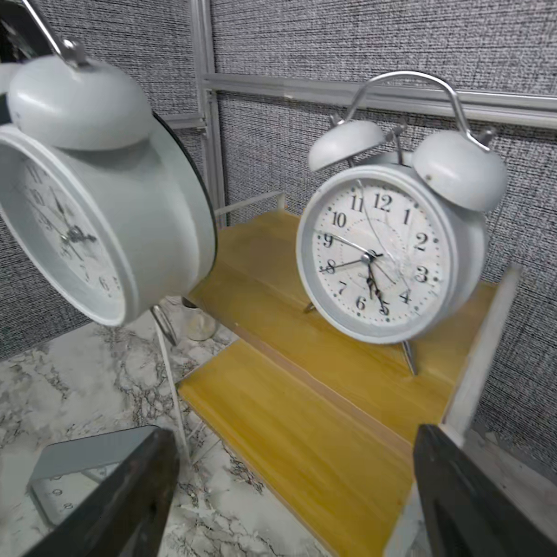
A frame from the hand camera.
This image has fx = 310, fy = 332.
How does the arm need to move the fingertips, in the gripper frame, to reach the small white clock located at (391, 230)? right 2.0 in / up 1.2 in / forward 3.7 in
